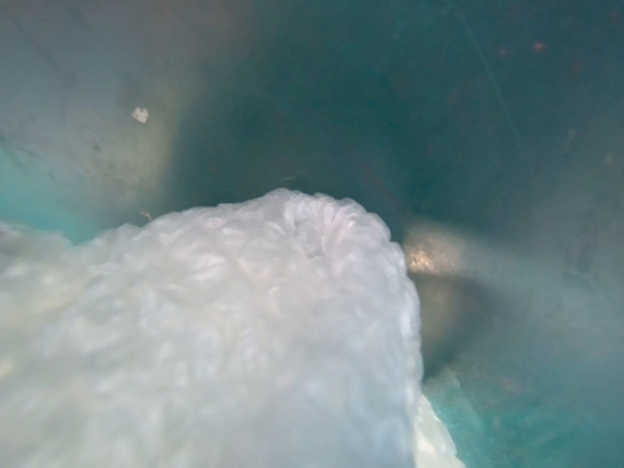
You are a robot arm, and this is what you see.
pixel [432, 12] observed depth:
3.0 inches.
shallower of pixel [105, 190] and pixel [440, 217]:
Pixel [440, 217].
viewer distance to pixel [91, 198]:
4.9 inches.
